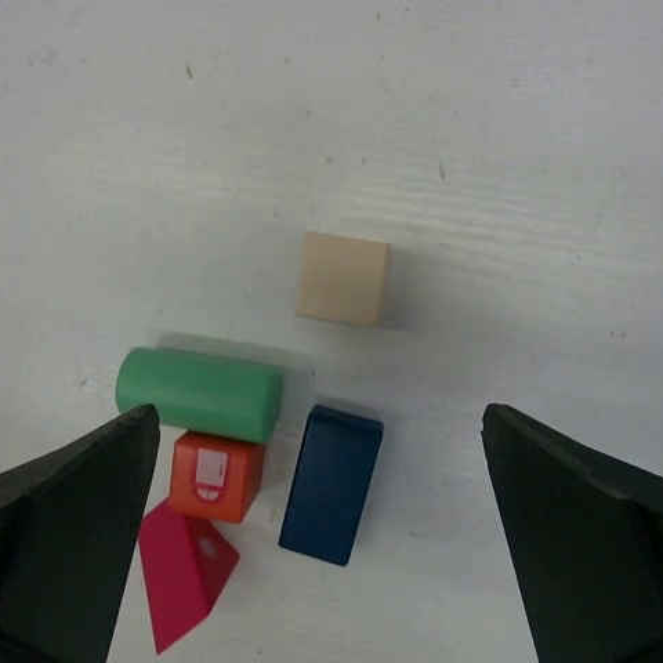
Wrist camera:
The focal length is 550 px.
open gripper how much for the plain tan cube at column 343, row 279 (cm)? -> 2.9
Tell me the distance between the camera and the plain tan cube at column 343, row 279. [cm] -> 18.9
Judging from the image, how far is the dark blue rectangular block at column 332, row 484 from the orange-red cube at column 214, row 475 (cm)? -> 4.6
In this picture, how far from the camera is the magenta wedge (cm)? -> 21.4
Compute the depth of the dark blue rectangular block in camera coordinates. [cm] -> 21.5
